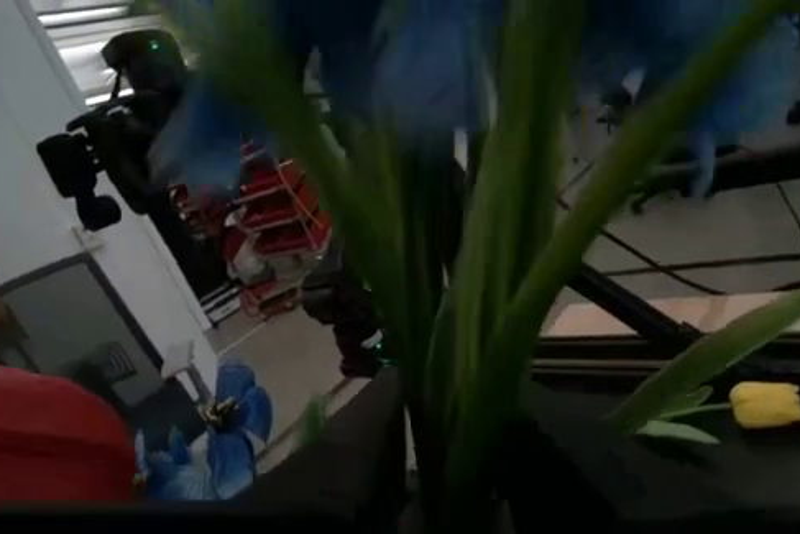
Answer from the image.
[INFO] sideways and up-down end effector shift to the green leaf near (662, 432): Right: 19.6 cm, then down: 19.2 cm
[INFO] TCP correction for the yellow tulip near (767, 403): Right: 26.0 cm, then down: 15.5 cm
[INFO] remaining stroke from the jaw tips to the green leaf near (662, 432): 26.1 cm
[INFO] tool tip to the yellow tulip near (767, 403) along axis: 24.5 cm
